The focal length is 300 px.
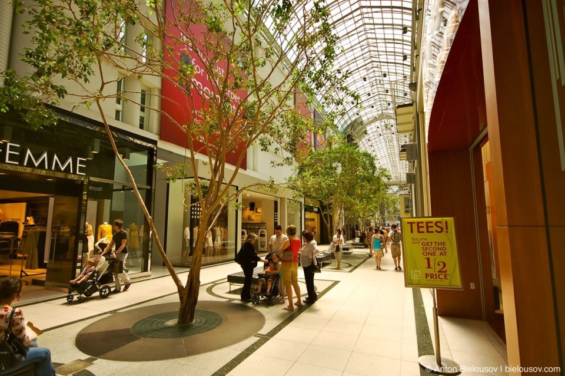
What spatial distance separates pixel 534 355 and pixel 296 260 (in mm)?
4598

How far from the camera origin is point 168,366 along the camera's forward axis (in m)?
3.15

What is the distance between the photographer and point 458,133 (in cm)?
439

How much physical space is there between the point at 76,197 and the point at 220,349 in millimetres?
5735

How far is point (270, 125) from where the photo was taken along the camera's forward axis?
24.2 feet

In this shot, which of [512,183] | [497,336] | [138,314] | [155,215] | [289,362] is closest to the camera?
[512,183]

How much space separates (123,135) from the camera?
824 centimetres

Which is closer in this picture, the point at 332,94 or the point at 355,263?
the point at 332,94

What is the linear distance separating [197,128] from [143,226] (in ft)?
14.5

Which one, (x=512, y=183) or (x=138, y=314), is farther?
(x=138, y=314)

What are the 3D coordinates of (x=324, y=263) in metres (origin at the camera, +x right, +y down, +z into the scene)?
(1.64, 2.92, 11.52)

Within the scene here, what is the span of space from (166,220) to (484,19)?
1073cm

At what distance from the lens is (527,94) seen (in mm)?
1319

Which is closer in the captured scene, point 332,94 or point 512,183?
point 512,183

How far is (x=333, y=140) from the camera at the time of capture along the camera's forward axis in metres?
8.33

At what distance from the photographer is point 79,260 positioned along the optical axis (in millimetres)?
9758

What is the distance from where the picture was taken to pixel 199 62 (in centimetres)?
1134

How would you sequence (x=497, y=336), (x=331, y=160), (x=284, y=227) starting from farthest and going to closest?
1. (x=284, y=227)
2. (x=331, y=160)
3. (x=497, y=336)

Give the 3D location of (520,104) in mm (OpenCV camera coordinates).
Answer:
(1062, -374, 1320)

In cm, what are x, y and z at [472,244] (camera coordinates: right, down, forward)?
(311, 92, 483)

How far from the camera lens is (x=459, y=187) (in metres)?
4.99

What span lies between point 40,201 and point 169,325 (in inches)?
326

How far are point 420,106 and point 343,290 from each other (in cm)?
514
